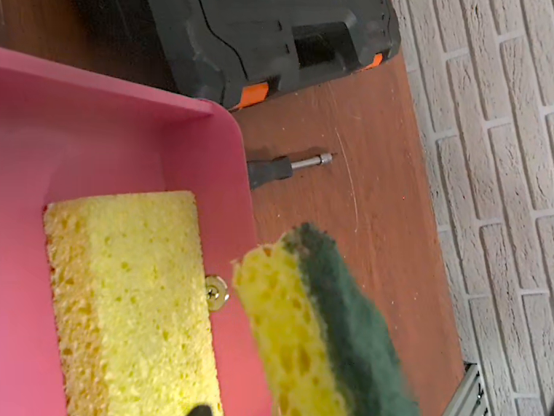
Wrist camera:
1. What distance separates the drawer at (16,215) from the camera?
The camera is 180mm from the drawer at (16,215).
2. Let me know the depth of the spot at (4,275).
About 175mm from the camera.
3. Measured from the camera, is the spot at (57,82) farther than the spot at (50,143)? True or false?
false
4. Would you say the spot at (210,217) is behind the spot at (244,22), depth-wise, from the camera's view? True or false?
false
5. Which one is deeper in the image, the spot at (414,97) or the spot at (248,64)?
The spot at (414,97), it's more distant.
